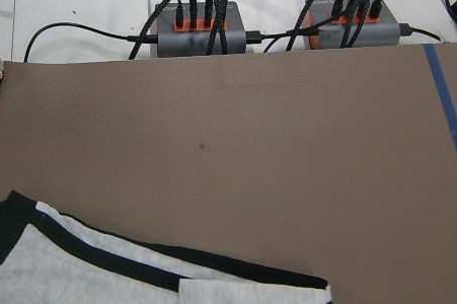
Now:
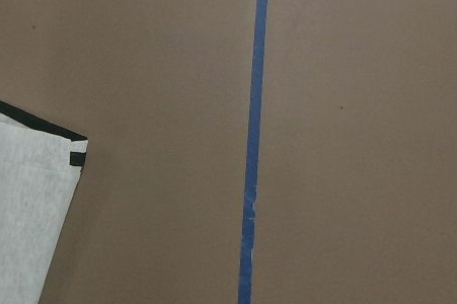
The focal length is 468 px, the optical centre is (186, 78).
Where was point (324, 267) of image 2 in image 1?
out of view
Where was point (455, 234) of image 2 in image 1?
out of view
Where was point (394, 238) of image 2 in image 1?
out of view
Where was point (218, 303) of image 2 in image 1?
out of view
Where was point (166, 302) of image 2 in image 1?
out of view
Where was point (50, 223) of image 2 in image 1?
out of view
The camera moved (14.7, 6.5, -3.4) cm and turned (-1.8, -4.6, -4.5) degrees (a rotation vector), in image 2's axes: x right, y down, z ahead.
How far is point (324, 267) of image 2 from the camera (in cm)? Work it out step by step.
Same point in image 1: out of view, so can't triangulate
Estimated depth: about 37.1 cm
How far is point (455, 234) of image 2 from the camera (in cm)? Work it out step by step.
Same point in image 1: out of view, so can't triangulate
Estimated depth: about 37.5 cm
